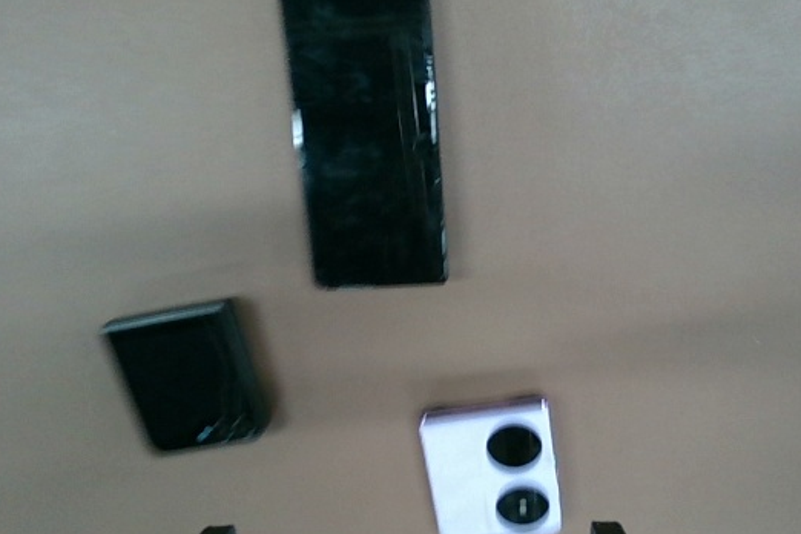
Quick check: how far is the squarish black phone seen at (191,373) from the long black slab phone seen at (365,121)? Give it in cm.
around 17.1 centimetres

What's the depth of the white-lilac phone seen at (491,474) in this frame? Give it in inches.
around 13.8 inches

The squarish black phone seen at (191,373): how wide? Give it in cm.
around 7.4 centimetres

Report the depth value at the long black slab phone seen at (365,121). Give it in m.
around 0.298 metres

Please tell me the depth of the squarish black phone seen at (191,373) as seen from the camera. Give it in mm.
around 335 millimetres

